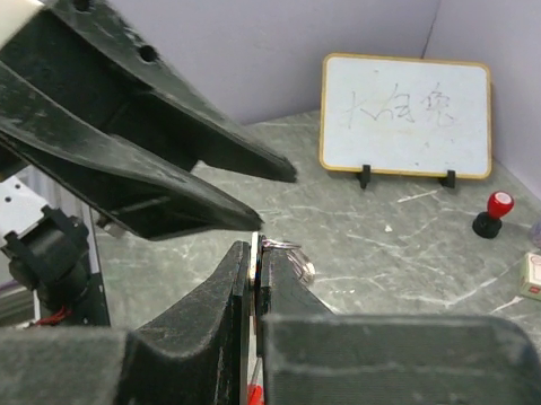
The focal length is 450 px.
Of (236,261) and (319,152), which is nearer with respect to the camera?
(236,261)

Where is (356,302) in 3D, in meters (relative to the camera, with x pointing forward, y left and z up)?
(0.617, -0.119, -0.140)

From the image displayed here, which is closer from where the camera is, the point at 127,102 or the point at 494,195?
the point at 127,102

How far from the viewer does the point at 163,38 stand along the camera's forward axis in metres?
0.708

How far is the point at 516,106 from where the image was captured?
0.773 metres

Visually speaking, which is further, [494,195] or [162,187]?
[494,195]

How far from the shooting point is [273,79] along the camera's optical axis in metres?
0.850

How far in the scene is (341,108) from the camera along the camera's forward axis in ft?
2.534

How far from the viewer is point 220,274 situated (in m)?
0.114

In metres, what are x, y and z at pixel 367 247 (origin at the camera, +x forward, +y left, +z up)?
(0.680, -0.149, -0.069)

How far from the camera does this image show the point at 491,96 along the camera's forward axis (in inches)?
32.19

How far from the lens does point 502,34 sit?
75.8 cm

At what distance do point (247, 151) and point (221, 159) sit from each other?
0.098 ft

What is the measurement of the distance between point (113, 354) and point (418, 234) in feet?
2.335

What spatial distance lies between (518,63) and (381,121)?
25.3 cm

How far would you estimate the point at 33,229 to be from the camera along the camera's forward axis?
0.496 meters

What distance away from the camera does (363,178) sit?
75.1cm

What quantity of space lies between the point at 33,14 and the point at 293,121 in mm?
725

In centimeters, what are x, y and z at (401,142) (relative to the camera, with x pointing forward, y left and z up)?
(76.5, -22.7, 10.4)

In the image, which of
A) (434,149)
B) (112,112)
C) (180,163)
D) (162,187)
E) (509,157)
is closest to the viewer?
(162,187)

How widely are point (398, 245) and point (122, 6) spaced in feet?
1.797

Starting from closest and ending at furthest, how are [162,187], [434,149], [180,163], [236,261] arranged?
[236,261] → [162,187] → [180,163] → [434,149]

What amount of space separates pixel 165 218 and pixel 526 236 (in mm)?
676
